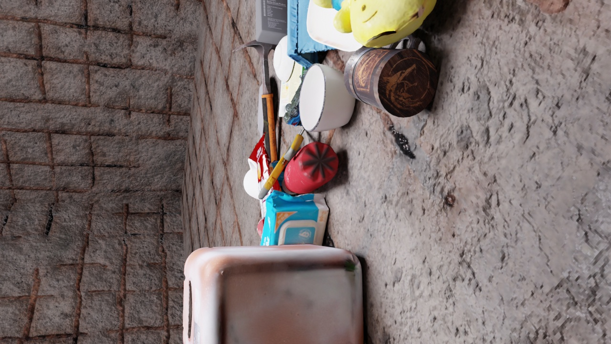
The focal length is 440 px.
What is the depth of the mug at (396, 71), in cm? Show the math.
Opposite edges: (344, 76), (438, 76)
True span ~ 12.1 cm
Span in pixels = 438 - 344 = 94 px
Distance from the camera = focal length * true span / span in pixels = 440 * 12.1 / 94 = 56.6 cm
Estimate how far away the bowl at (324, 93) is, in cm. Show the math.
Opposite edges: (318, 63), (318, 132)
True span ~ 11.7 cm
Span in pixels = 132 - 63 = 69 px
Distance from the camera = focal length * true span / span in pixels = 440 * 11.7 / 69 = 74.6 cm
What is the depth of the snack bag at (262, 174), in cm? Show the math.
Opposite edges: (266, 133), (261, 219)
True span ~ 18.8 cm
Span in pixels = sqrt((266 - 261)**2 + (219 - 133)**2) = 86 px
Distance from the camera = focal length * true span / span in pixels = 440 * 18.8 / 86 = 96.2 cm
